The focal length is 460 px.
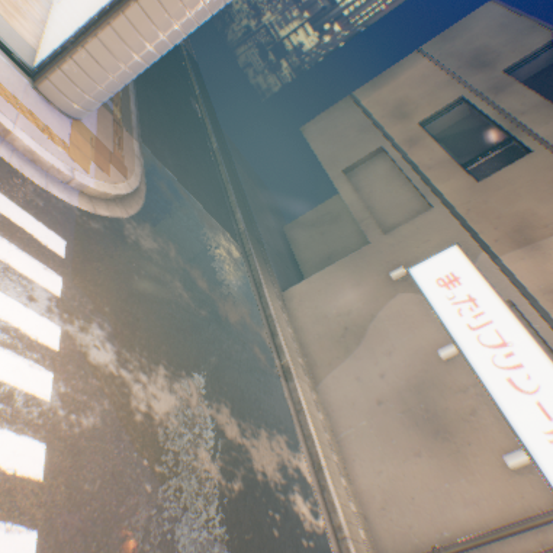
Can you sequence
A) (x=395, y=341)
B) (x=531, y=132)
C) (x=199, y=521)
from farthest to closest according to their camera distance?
(x=531, y=132), (x=395, y=341), (x=199, y=521)

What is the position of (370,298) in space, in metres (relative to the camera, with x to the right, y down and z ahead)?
(2.65, 0.60, 14.23)

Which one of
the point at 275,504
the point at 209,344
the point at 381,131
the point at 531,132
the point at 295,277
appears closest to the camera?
the point at 275,504

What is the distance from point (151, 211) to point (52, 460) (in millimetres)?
6352

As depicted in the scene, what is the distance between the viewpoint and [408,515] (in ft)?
36.0

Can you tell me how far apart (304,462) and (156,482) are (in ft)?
17.7

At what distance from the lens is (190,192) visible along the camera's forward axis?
1320cm

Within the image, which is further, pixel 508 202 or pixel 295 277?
pixel 295 277

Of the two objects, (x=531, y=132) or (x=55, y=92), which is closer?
(x=55, y=92)

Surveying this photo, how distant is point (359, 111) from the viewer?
18.9 m

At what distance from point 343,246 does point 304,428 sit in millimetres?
11761

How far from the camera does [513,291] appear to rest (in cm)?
1249

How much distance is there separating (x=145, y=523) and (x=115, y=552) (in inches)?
23.2

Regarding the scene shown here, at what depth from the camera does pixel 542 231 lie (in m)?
12.9

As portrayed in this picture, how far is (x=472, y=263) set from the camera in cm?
1309

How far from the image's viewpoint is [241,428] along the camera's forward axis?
8362 mm

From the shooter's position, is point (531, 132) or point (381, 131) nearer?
point (531, 132)

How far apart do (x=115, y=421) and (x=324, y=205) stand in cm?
1939

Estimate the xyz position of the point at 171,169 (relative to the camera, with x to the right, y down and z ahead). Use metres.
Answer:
(-3.01, -3.05, 12.71)

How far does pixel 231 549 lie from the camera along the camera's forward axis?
6.28 m

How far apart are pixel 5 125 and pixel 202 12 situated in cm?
366

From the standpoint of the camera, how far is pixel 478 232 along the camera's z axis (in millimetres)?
13743

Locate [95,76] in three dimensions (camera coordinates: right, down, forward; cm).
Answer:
(-308, -339, 732)
